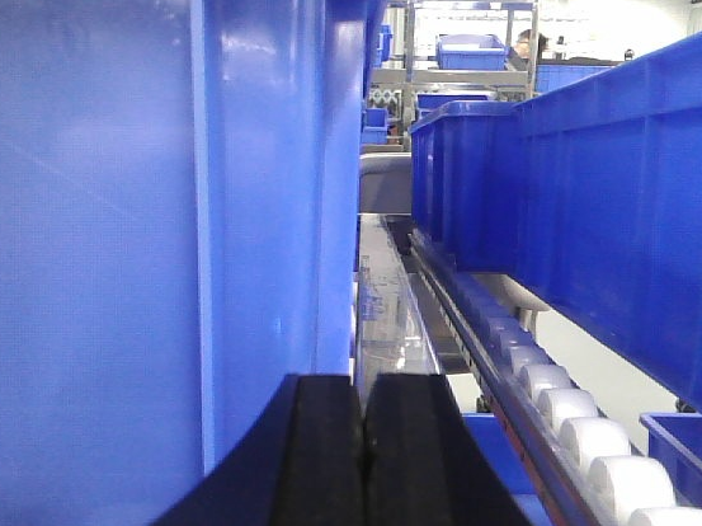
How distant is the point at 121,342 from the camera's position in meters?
0.193

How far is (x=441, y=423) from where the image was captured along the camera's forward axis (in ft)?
0.303

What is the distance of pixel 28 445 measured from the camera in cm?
20.9

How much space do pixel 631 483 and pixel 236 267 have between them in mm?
190

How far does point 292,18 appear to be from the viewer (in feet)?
0.558

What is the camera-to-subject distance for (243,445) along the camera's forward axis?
0.291 ft

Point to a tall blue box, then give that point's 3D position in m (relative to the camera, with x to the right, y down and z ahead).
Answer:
(151, 239), at (-0.058, -0.007, 0.183)

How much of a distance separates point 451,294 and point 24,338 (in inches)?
18.16

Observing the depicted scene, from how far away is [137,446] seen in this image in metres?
0.207

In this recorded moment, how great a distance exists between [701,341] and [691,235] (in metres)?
0.049

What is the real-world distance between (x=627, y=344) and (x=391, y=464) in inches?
12.58

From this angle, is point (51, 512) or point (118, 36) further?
point (51, 512)

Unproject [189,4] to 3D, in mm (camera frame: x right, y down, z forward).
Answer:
(-43, -68, 163)

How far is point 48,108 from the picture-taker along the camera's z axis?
174mm

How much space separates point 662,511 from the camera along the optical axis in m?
0.240

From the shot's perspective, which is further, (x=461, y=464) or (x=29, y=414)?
(x=29, y=414)

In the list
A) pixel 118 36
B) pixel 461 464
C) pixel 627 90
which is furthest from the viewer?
pixel 627 90

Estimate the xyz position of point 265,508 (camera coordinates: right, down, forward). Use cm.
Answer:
(-1.0, 2.8, 7.2)
